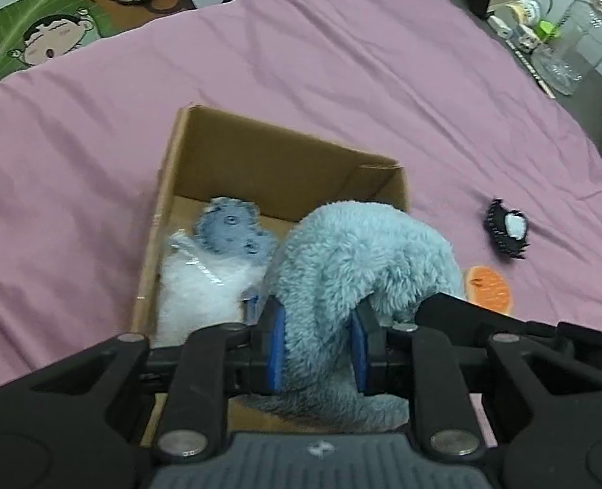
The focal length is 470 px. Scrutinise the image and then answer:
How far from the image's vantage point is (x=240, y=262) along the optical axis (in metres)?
0.287

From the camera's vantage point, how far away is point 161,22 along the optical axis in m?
0.416

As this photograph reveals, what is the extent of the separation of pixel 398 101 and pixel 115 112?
0.978 feet

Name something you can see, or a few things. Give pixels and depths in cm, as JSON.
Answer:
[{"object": "cardboard box", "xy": [273, 160], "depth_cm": 30.6}]

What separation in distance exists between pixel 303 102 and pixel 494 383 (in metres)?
0.379

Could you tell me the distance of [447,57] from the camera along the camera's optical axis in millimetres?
572

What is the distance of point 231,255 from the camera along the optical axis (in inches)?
12.14

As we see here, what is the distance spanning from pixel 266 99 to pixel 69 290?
0.244m

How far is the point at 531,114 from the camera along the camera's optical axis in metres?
0.592

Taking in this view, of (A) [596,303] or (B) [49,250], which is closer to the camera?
(B) [49,250]

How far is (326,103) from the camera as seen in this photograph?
0.440 metres

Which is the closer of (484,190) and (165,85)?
(165,85)

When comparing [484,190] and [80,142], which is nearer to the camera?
[80,142]

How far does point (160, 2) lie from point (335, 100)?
876mm

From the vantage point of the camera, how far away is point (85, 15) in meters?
0.946

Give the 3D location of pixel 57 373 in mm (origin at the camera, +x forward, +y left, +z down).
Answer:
(81, 48, 27)

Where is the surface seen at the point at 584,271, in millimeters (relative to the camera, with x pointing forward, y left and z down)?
(469, -329, 39)

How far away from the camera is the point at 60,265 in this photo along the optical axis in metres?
0.281
